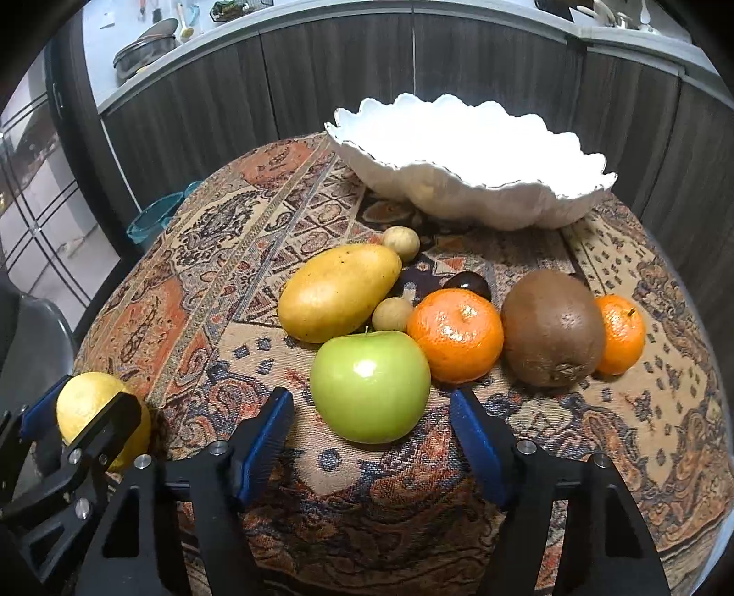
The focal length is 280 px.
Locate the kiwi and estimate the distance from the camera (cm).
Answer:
[553, 328], 10.2 cm

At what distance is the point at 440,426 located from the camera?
12.3 centimetres

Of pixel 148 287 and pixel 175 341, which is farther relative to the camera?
pixel 148 287

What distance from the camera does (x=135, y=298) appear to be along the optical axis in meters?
0.186

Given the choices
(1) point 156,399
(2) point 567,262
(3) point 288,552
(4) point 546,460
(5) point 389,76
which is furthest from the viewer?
(5) point 389,76

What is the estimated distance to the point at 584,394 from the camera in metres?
0.120

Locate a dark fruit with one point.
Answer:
(468, 284)

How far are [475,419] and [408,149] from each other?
30.6cm

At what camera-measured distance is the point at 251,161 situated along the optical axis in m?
0.338

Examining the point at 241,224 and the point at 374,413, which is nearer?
the point at 374,413

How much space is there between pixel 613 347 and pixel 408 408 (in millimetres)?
117

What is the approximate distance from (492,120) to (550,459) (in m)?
0.397

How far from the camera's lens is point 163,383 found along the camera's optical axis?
13.9cm

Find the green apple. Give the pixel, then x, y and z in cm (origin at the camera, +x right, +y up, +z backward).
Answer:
[370, 386], at (0.0, -2.5, -9.8)

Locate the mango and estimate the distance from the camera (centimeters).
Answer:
(337, 292), 13.6 centimeters

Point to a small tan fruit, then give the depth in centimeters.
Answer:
[392, 314], 14.2 centimeters

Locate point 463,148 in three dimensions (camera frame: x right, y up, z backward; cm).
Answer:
(11.8, 21.3, -30.3)

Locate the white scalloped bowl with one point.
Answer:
[459,184]

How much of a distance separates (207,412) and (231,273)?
10.6 centimetres

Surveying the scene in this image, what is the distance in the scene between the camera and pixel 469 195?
155 millimetres

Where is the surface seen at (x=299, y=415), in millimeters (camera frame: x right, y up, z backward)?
(-35, -49, -129)

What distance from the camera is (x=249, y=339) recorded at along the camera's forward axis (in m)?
0.157

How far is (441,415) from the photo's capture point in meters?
0.126
